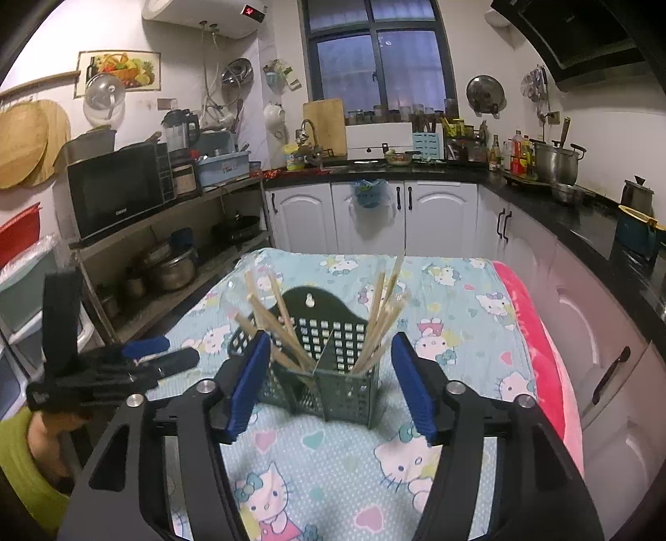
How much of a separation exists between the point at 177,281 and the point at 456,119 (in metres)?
1.915

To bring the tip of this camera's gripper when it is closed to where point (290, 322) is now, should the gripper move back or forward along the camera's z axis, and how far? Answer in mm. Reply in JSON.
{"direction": "forward", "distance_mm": 178}

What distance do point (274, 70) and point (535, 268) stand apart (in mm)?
2012

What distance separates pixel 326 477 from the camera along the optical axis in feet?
0.729

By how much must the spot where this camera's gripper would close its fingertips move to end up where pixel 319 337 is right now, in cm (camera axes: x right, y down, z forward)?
(-1.5, 4.6, 19.3)

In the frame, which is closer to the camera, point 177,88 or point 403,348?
point 403,348

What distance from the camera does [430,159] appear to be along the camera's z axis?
1.546 m

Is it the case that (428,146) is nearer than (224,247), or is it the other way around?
(224,247)

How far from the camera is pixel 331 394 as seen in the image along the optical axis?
0.266 meters

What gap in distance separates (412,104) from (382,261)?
5.183 feet

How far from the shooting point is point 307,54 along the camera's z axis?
4.884 ft

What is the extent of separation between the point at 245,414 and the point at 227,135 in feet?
5.443

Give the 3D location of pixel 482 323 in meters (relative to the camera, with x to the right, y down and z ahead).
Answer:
(0.282, 0.093, 0.408)

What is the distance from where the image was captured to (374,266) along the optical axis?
66.4 centimetres

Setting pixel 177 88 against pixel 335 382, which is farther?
pixel 177 88

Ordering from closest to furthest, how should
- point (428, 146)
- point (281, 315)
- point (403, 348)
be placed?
1. point (403, 348)
2. point (281, 315)
3. point (428, 146)

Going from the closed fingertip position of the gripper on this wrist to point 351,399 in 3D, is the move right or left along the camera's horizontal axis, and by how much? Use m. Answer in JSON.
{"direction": "right", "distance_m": 0.022}

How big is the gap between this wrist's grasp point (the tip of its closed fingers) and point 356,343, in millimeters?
189

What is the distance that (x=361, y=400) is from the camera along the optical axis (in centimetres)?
25.9

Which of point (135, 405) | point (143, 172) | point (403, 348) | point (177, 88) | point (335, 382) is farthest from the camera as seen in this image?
point (177, 88)

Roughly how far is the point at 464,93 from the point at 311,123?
112.8 cm

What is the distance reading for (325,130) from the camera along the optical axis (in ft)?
5.522

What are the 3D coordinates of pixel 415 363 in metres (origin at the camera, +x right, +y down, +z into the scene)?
(0.034, 0.036, 0.095)

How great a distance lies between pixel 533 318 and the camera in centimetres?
38.8

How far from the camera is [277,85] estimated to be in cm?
155.7

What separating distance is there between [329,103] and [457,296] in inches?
68.60

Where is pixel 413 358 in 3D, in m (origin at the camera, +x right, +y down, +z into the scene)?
(0.034, 0.035, 0.099)
